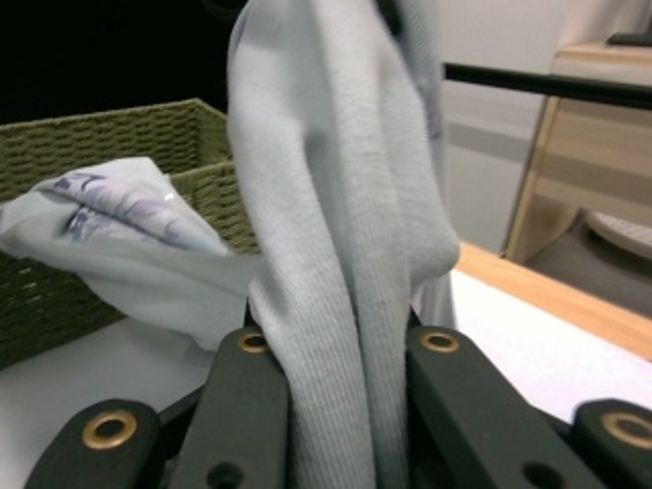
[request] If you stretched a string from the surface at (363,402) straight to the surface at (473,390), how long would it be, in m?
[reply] 0.017
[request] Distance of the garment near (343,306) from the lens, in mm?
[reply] 75
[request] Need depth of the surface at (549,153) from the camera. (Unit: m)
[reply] 1.348
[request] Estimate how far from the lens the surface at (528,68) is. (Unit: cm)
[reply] 127.2
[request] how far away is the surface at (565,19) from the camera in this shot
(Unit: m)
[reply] 1.196
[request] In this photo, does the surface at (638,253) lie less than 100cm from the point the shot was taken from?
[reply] Nope
